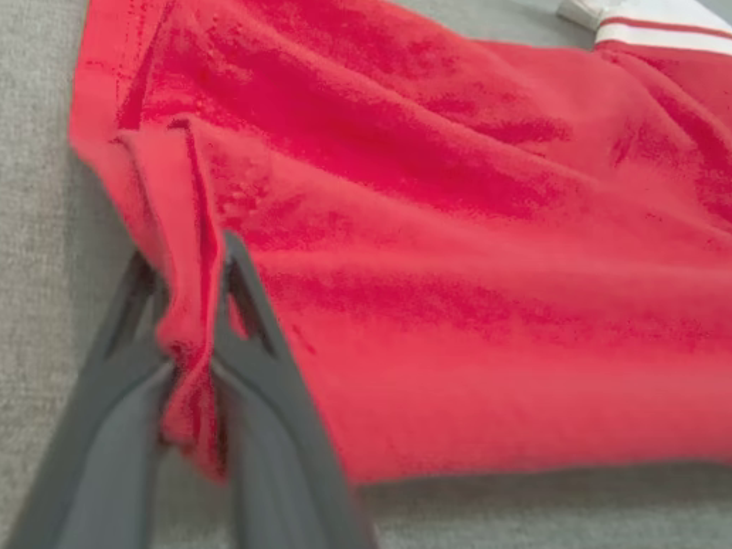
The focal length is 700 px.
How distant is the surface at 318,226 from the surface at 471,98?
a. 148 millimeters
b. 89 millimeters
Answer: b
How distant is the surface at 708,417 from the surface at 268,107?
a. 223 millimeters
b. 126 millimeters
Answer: b
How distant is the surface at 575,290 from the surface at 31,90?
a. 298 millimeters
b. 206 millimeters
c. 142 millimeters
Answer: c
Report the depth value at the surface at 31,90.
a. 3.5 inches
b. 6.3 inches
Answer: b
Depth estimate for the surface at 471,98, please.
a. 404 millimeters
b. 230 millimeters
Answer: b
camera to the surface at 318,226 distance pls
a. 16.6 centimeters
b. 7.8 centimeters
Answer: a
